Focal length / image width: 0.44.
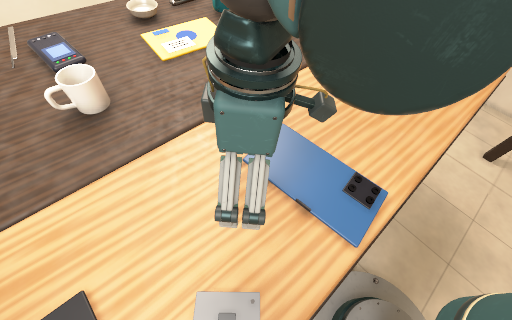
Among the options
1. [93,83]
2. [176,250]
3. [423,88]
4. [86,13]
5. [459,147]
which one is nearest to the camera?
[423,88]

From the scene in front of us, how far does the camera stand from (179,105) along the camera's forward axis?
1.932 feet

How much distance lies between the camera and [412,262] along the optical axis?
115.6 cm

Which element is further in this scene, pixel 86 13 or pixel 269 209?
pixel 86 13

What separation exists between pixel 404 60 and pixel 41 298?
521 mm

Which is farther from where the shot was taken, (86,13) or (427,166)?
(86,13)

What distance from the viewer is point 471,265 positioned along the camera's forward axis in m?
1.171

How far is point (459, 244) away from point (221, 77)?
158.9 centimetres

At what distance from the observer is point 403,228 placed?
1.252 metres

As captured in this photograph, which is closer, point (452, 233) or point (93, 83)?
point (93, 83)

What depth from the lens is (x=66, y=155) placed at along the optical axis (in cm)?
48.3

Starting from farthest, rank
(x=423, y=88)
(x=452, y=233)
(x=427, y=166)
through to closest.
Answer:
(x=452, y=233) → (x=427, y=166) → (x=423, y=88)

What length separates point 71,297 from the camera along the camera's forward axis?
13.77 inches

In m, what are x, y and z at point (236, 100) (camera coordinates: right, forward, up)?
(-0.017, 0.208, 0.053)

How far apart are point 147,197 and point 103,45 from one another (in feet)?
1.801

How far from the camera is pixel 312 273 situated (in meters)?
0.395

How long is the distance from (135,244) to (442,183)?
170.4 centimetres

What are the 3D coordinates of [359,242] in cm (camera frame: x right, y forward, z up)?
(18.8, 42.4, -15.0)

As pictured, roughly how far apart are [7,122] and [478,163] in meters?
2.277

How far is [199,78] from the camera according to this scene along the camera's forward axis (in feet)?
2.143

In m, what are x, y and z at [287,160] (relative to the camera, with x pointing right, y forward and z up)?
(0.069, 0.511, -0.001)

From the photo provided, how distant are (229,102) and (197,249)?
0.293m

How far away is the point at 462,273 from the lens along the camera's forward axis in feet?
3.759
